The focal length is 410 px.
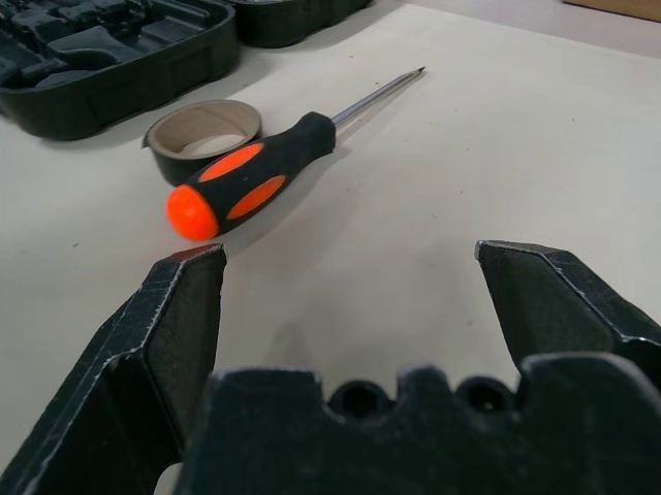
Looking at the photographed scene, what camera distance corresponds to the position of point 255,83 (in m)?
0.243

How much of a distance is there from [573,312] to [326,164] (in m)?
0.135

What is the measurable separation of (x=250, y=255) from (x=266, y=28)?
0.621 feet

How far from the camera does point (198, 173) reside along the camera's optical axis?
0.499ft

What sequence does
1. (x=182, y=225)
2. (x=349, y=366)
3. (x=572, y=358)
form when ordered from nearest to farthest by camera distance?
(x=572, y=358)
(x=349, y=366)
(x=182, y=225)

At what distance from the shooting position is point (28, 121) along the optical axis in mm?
195

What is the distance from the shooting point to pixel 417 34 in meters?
0.292

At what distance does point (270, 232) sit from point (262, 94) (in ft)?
0.376

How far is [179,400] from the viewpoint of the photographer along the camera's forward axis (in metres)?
0.064

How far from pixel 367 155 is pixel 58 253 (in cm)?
13.4

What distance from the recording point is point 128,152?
194mm

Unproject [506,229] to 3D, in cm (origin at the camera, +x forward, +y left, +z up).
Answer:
(15.0, -6.7, 0.7)

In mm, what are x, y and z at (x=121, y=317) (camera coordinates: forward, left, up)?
(63, 32, -11)

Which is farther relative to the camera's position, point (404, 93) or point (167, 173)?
point (404, 93)

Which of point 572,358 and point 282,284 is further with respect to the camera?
point 282,284

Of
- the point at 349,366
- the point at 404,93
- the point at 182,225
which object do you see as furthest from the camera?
the point at 404,93

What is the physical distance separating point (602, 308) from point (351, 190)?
4.71 inches

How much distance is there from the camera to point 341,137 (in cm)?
20.1

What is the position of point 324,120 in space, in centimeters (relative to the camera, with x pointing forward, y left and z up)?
(18.8, 0.1, 5.9)

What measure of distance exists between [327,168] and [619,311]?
0.451 ft

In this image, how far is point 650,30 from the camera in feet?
0.907

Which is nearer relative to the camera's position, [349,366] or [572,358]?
[572,358]

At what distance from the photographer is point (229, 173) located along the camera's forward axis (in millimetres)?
151
